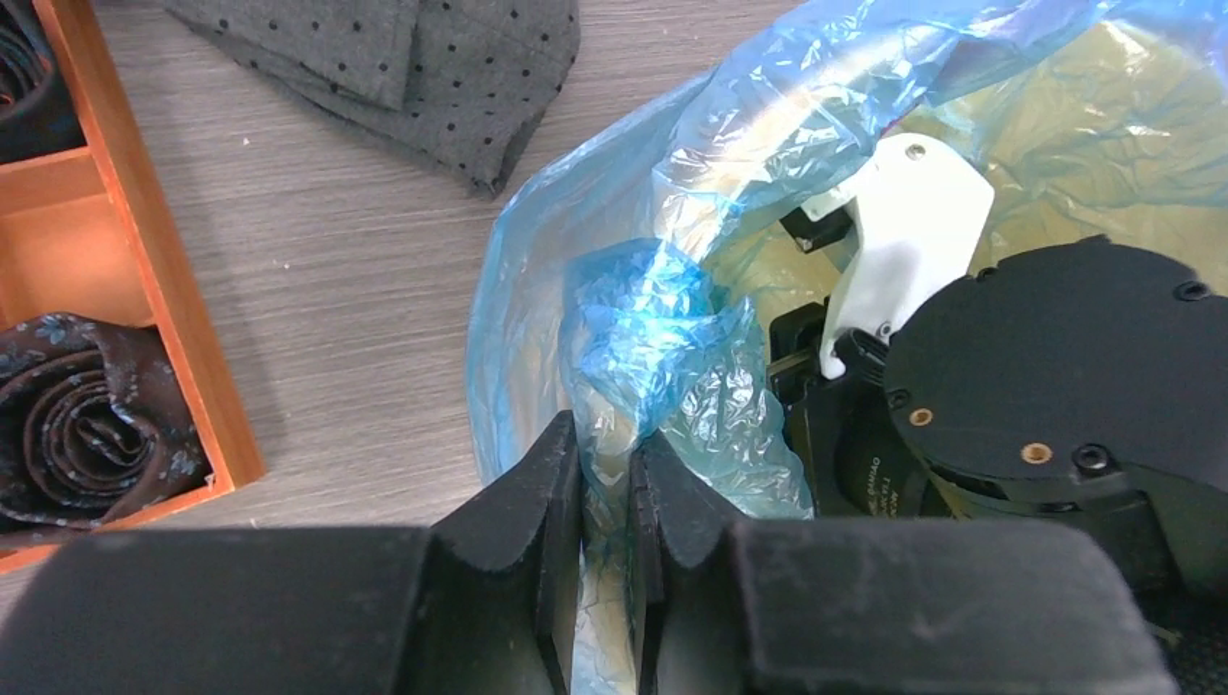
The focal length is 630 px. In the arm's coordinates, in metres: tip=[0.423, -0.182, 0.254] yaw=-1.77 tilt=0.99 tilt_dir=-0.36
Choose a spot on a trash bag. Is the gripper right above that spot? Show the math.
Trash bag: at (646, 271)
Spot straight below the gripper: (517, 417)
Gap right in the picture ≈ 0.001 m
Gap up in the picture ≈ 0.031 m
Picture right, in the arm's axes = (cos(yaw), sin(yaw)) = (cos(-1.77), sin(-1.77)) = (-0.198, -0.980)
Picture up, in the arm's axes = (-sin(yaw), cos(yaw)) = (0.980, -0.198)
Move = gap right * picture right + gap up * picture up = 0.001 * (-0.198, -0.980) + 0.031 * (0.980, -0.198) = (0.030, -0.007) m
Target = tip + move = (0.423, -0.182) + (0.030, -0.007) = (0.453, -0.189) m
Length of the move = sqrt(0.030^2 + (-0.007)^2) = 0.031 m
Lined up (within 0.02 m)? 0.031 >= 0.02, so no
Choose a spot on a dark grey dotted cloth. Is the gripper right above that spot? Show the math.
Dark grey dotted cloth: at (436, 73)
Spot straight below the gripper: (517, 417)
Gap right in the picture ≈ -0.051 m
Gap up in the picture ≈ 0.189 m
Picture right, in the arm's axes = (cos(yaw), sin(yaw)) = (cos(-1.77), sin(-1.77)) = (-0.198, -0.980)
Picture up, in the arm's axes = (-sin(yaw), cos(yaw)) = (0.980, -0.198)
Move = gap right * picture right + gap up * picture up = -0.051 * (-0.198, -0.980) + 0.189 * (0.980, -0.198) = (0.195, 0.013) m
Target = tip + move = (0.423, -0.182) + (0.195, 0.013) = (0.618, -0.169) m
Length of the move = sqrt(0.195^2 + 0.013^2) = 0.195 m
Lined up (within 0.02 m)? 0.195 >= 0.02, so no
